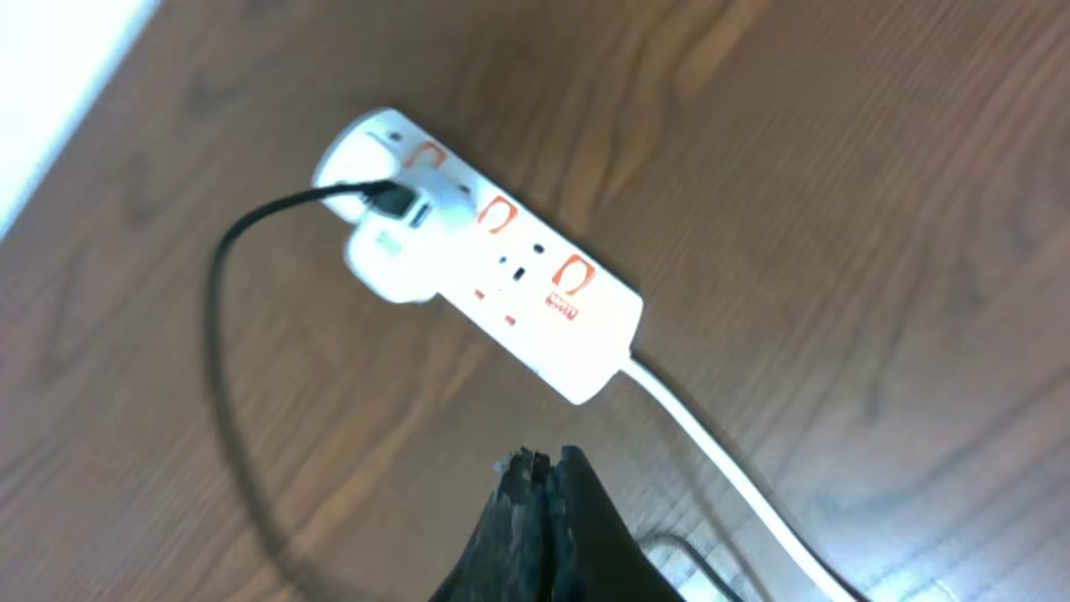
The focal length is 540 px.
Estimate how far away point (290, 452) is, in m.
0.348
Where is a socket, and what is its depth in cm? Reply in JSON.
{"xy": [529, 286], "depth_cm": 29.0}
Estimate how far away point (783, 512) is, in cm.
28.0
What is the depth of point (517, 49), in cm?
32.6
